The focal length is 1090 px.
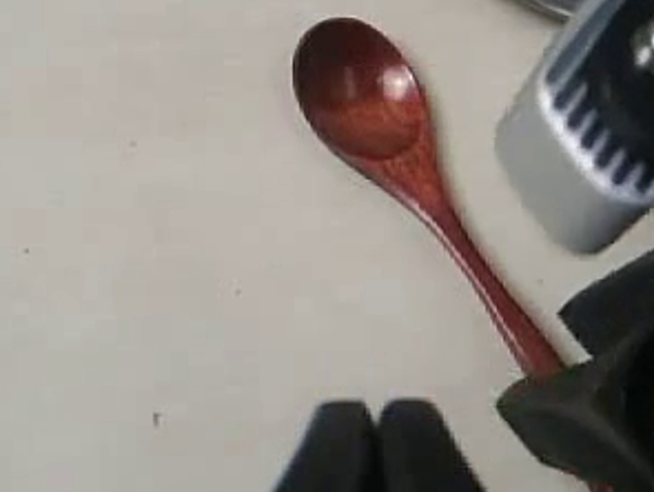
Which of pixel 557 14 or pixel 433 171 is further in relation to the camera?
pixel 557 14

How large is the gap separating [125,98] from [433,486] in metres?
0.26

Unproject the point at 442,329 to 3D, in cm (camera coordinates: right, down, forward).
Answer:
(3.6, 2.6, 33.8)

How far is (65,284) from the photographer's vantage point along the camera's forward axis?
0.32 meters

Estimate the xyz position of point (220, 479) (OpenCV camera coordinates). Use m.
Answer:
(-0.029, 0.064, 0.307)

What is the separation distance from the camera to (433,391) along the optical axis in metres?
0.33

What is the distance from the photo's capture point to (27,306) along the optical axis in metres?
0.31

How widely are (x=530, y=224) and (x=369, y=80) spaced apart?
0.07 m

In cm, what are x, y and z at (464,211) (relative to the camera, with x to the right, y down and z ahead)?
(4.5, -1.1, 35.4)

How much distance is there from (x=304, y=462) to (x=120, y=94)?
25.7cm

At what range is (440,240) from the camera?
1.138 ft

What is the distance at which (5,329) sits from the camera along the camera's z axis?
0.31 meters

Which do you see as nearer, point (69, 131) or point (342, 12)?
point (69, 131)

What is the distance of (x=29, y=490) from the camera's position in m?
0.29

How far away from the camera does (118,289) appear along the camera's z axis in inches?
12.57

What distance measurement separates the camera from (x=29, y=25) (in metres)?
0.34

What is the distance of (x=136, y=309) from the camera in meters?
0.32

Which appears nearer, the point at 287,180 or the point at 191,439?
the point at 191,439

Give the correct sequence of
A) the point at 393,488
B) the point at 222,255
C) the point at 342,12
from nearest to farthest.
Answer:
the point at 393,488 → the point at 222,255 → the point at 342,12

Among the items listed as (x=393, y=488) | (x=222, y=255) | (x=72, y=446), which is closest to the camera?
(x=393, y=488)

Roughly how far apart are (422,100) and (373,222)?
0.152ft

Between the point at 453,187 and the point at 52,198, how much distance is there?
0.415 ft

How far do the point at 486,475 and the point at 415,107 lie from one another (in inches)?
4.70
